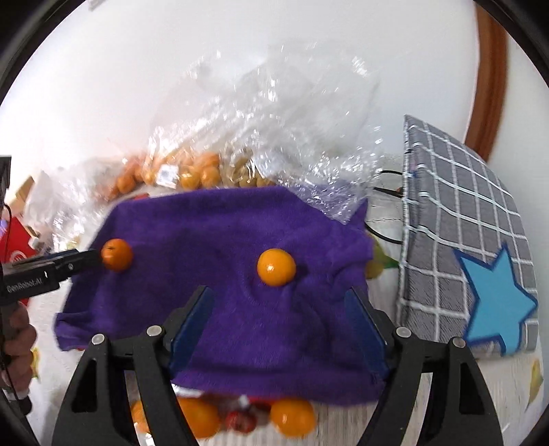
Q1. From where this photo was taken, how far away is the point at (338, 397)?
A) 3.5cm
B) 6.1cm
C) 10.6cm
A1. C

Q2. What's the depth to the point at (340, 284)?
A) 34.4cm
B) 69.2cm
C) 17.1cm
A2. C

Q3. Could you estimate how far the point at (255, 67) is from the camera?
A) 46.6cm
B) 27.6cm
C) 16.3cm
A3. B

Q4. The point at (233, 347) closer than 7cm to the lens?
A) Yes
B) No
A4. B

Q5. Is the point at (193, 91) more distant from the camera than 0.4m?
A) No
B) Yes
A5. A

